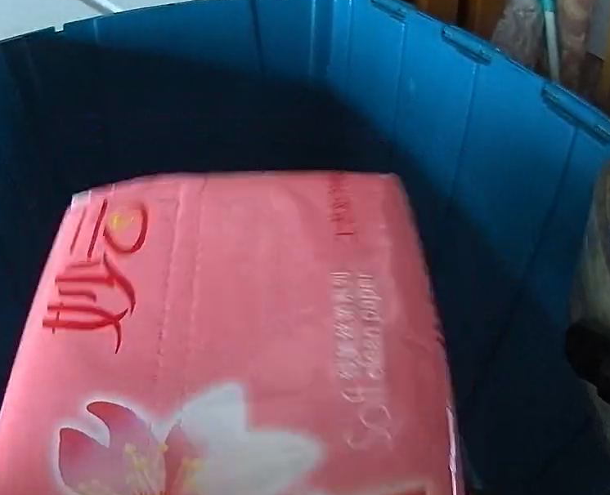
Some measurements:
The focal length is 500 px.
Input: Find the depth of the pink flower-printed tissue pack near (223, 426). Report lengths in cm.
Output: approximately 8.3 cm
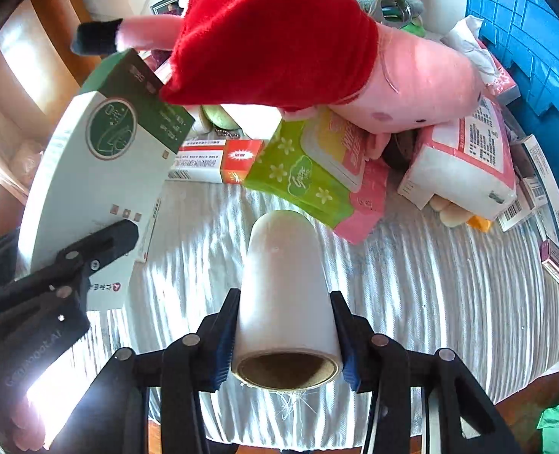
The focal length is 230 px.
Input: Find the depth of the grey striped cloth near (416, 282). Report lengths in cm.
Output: approximately 14.0 cm
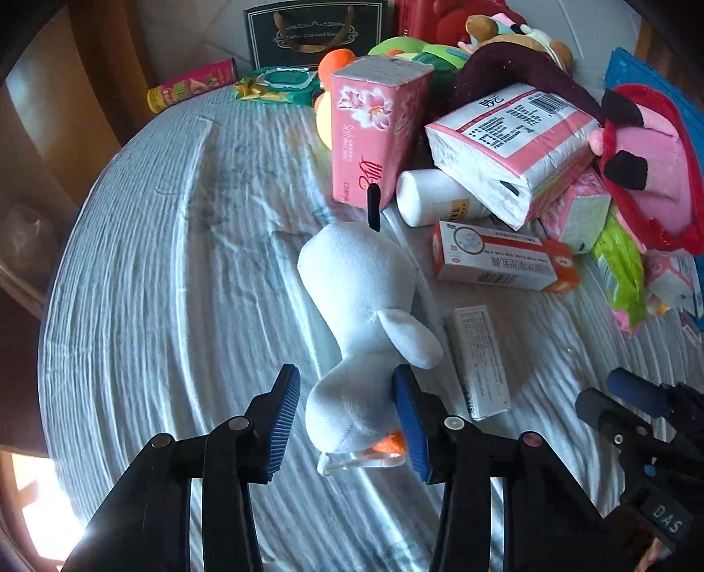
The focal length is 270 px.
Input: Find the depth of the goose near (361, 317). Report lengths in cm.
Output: approximately 12.6 cm
